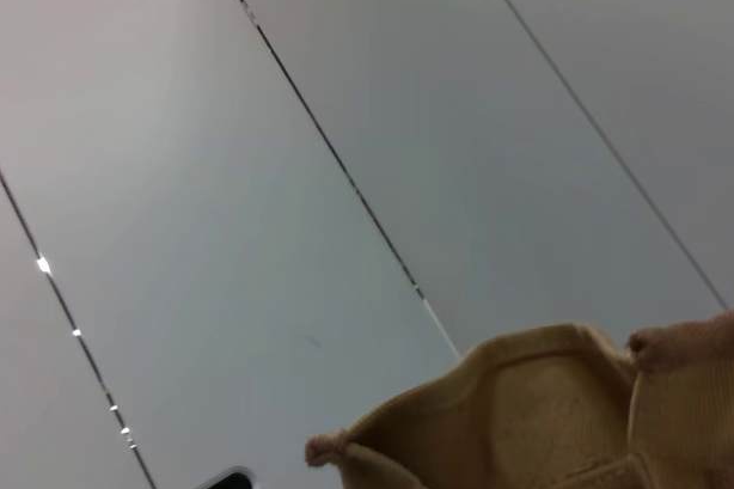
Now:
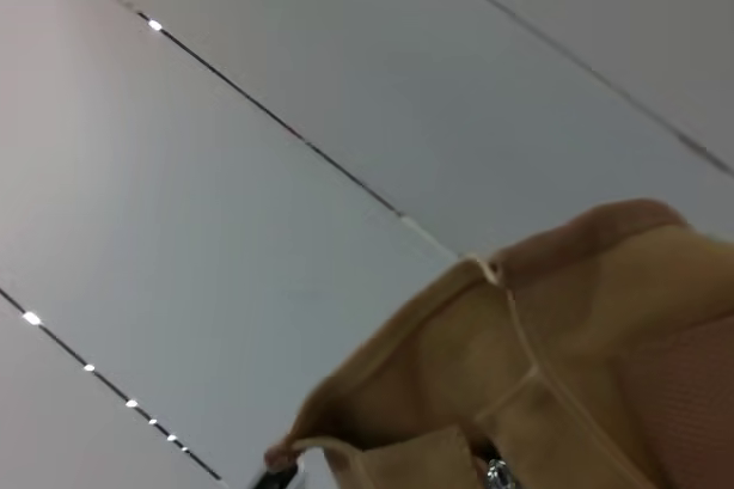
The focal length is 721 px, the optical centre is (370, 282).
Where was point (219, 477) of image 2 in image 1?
[154, 487]
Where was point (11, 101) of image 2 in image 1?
[111, 63]
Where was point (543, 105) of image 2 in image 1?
[609, 247]
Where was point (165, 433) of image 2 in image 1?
[121, 423]
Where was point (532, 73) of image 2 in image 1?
[610, 213]
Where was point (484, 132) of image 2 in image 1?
[542, 252]
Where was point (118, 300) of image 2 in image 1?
[131, 279]
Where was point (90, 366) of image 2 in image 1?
[77, 331]
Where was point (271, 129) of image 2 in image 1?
[337, 180]
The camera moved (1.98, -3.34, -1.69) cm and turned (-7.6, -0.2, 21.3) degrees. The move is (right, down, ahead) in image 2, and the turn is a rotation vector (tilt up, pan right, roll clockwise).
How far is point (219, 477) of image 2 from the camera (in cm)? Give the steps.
In image 1: (154, 487)
Lens distortion: small
With the camera's turn undone = (154, 487) rotated by (7.6, 0.2, -21.3) degrees = (233, 450)
Disparity in y = 450 - 477 = -27 px
Pixels from centre = 450 - 282 = 168 px
Depth = (focal length * move down - pixels from centre * move ahead) / disparity = (721 * (-3.34) - 168 * (-1.69)) / (-27) = (-2408.14 - (-283.92)) / (-27) = -2124.22 / (-27) = 78.7 cm
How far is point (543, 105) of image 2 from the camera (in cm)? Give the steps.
In image 1: (609, 247)
Lens distortion: small
With the camera's turn undone = (609, 247) rotated by (7.6, 0.2, -21.3) degrees = (570, 64)
Disparity in y = 64 - 105 = -41 px
Pixels from centre = 64 - 282 = -218 px
Depth = (focal length * move down - pixels from centre * move ahead) / disparity = (721 * (-3.34) - (-218) * (-1.69)) / (-41) = (-2408.14 - 368.42) / (-41) = -2776.56 / (-41) = 67.7 cm
